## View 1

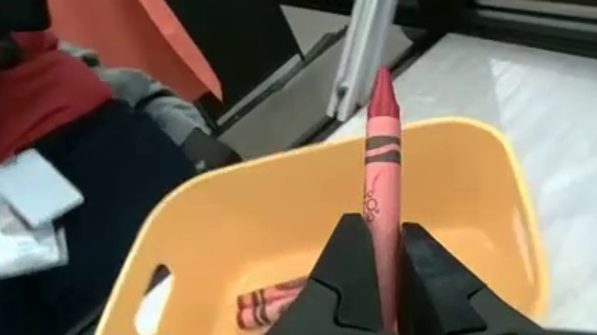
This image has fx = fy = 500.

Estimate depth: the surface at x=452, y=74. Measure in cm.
31.6 cm
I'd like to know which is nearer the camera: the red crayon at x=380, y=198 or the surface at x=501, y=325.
the surface at x=501, y=325
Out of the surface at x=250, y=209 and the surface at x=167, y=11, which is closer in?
the surface at x=250, y=209
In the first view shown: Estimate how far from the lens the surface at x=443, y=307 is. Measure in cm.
6.7 cm
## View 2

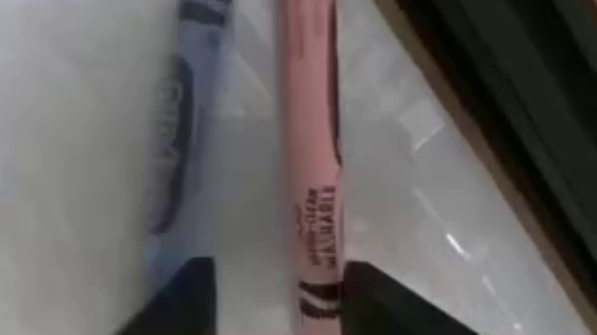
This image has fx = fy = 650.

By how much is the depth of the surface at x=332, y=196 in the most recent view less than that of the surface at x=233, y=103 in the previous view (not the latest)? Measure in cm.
173.0 cm
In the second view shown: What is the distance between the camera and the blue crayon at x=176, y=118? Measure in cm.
9.6 cm
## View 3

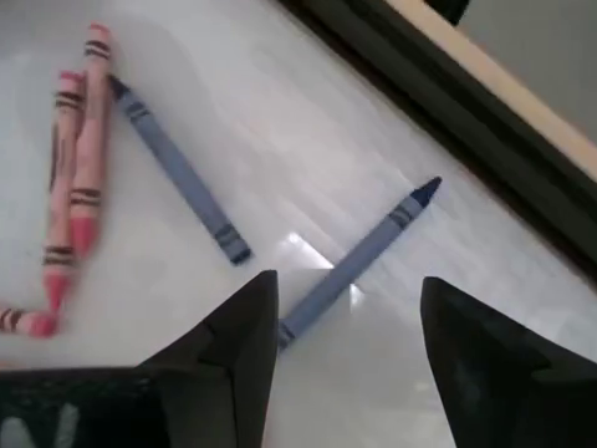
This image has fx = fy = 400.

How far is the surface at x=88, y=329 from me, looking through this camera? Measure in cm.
15.9 cm
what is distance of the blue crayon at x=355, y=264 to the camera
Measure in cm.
16.3 cm
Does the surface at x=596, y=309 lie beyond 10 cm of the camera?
yes
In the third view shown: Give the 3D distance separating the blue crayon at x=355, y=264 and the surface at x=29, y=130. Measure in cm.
14.7 cm
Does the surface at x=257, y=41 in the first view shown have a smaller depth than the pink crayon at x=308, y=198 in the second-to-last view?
no
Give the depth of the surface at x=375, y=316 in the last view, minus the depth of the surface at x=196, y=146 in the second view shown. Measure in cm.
6.9 cm
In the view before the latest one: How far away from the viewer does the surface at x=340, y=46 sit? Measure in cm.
10.3 cm
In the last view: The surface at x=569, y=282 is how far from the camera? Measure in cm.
16.2 cm
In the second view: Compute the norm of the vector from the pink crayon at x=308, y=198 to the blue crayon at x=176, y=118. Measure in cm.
2.4 cm
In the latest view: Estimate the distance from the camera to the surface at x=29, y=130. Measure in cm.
17.0 cm
